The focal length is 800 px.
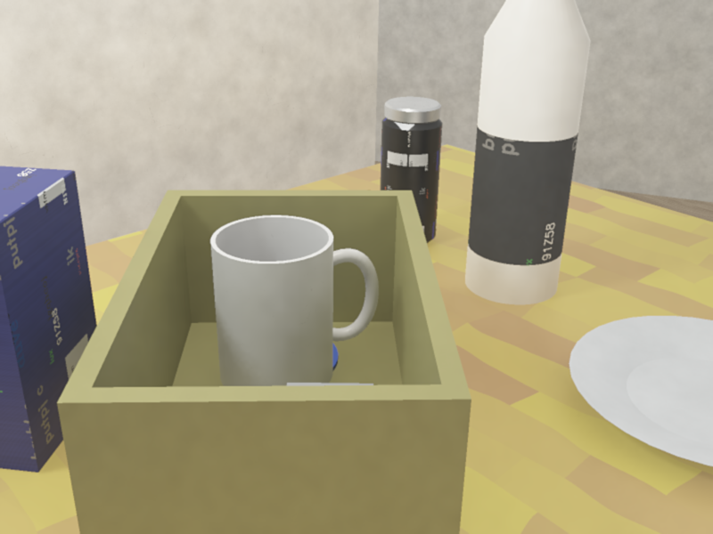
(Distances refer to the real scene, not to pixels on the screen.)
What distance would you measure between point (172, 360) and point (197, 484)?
0.690 feet

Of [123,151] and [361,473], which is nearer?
[361,473]

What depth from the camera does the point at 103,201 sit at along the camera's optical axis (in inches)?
40.45

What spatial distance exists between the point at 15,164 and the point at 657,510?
77.6 cm

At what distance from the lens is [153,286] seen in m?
0.543

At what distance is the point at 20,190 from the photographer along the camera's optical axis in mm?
502

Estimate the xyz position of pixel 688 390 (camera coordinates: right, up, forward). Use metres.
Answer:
(0.252, -0.094, 0.610)

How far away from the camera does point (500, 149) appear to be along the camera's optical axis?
27.10 inches

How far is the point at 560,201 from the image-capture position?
0.708 metres

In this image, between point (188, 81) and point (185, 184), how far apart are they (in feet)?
0.460

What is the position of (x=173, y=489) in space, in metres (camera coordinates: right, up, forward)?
(-0.094, -0.114, 0.411)

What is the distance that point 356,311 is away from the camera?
697 millimetres

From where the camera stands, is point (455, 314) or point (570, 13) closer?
point (570, 13)

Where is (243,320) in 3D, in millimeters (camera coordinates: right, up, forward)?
(-78, -37, 556)

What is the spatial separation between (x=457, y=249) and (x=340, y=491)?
1.547 ft

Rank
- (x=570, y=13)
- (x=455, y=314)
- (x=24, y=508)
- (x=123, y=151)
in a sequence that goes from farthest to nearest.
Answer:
(x=123, y=151) > (x=455, y=314) > (x=570, y=13) > (x=24, y=508)

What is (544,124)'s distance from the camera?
669mm

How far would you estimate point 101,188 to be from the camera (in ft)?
3.342

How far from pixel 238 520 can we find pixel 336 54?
91.4 centimetres

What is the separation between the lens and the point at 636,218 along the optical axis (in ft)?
3.086

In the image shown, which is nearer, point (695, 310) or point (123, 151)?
point (695, 310)

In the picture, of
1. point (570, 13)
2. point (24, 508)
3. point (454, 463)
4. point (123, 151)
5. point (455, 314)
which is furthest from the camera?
point (123, 151)

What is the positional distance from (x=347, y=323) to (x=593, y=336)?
206 millimetres
